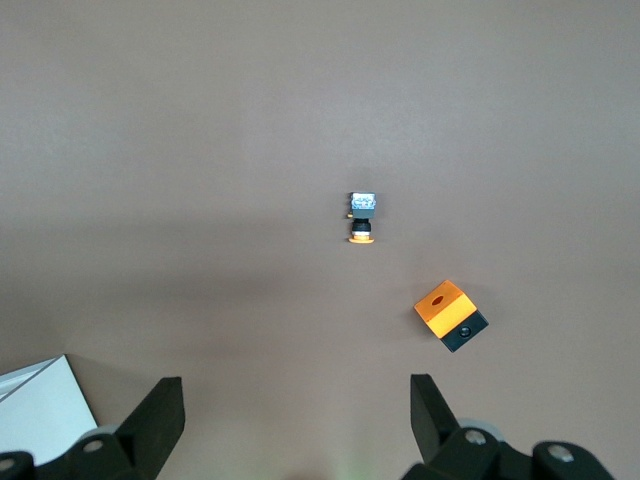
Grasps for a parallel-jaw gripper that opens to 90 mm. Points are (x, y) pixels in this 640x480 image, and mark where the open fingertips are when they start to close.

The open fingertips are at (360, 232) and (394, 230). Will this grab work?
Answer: No

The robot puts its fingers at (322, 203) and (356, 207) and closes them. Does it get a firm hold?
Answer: No

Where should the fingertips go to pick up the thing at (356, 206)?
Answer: [[344, 216], [378, 216]]

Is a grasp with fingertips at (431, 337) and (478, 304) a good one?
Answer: Yes

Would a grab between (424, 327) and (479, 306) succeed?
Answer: Yes

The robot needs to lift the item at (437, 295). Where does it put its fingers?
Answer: [[428, 334], [474, 297]]

